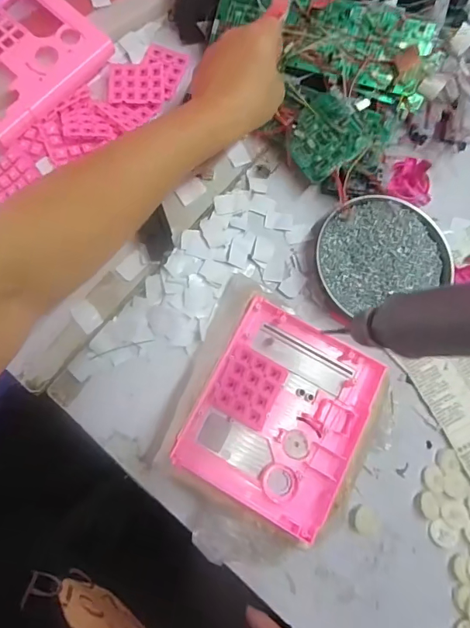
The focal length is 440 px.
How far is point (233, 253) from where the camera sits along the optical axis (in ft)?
1.489

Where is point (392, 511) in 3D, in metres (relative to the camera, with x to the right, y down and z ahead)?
(0.140, 0.178, 0.452)

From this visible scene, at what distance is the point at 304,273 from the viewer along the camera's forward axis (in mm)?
465

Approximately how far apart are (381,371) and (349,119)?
0.245 metres

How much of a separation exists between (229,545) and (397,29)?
499 mm

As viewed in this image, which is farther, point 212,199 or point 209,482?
point 212,199

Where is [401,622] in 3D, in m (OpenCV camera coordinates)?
(0.139, 0.265, 0.438)

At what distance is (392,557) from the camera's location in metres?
0.446

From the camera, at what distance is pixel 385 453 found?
45.8 centimetres

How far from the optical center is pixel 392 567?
1.459 feet

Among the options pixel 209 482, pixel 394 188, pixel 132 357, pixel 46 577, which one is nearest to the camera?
pixel 46 577

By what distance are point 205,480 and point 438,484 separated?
0.735 ft

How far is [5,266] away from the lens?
0.803 ft

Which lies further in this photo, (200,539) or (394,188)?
(394,188)

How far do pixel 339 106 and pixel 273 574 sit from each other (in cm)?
44.4

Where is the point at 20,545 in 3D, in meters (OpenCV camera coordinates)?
(-0.184, 0.194, 0.373)

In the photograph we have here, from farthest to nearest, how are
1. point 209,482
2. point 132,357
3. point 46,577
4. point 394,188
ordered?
point 394,188 → point 132,357 → point 209,482 → point 46,577

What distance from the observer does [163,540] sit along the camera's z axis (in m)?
0.433

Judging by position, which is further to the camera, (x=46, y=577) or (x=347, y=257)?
(x=347, y=257)

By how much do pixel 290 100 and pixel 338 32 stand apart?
7.8cm

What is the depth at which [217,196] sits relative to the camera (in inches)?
17.92

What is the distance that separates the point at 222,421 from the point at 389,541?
0.193 metres

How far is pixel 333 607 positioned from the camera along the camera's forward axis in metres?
0.429
